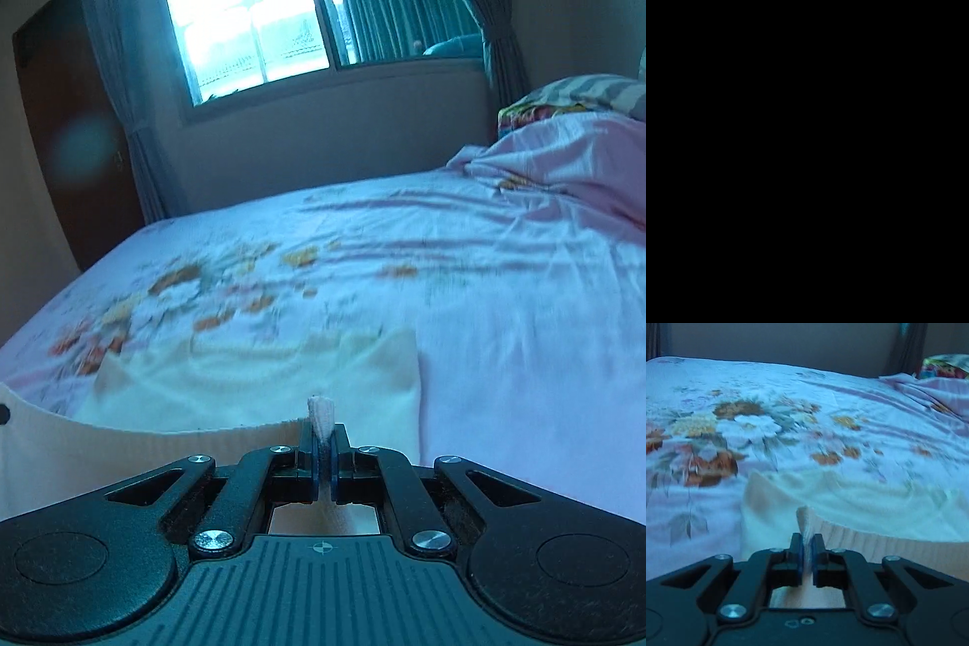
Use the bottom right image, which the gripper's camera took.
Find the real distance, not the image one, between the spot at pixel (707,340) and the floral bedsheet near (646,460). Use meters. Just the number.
1.552
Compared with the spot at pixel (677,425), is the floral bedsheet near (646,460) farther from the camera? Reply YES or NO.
NO
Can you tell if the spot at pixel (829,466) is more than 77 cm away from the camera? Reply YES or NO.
NO
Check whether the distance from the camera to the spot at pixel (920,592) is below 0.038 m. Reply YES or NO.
NO
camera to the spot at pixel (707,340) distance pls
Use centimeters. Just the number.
147.9
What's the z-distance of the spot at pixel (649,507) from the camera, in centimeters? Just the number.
29.2
